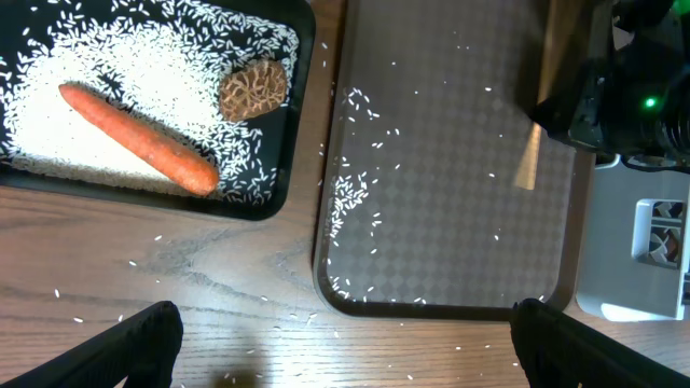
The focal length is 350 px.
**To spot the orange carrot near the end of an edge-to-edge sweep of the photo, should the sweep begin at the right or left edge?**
Right.

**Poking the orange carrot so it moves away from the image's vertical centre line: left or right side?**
Right.

